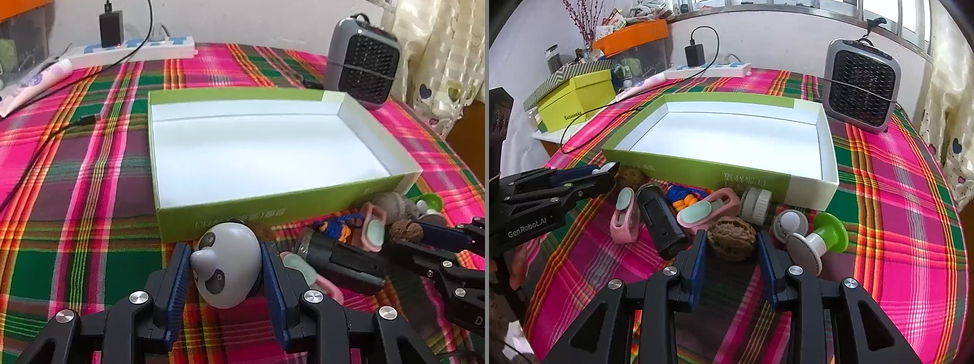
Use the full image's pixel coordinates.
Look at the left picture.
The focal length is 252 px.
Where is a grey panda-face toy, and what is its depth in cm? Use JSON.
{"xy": [228, 265], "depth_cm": 11.2}
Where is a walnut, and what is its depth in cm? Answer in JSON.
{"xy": [406, 231], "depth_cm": 14.9}
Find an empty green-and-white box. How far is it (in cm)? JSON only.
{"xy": [266, 210], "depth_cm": 15.5}
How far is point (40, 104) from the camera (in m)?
0.266
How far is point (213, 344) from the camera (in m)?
0.116
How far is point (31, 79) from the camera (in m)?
0.278
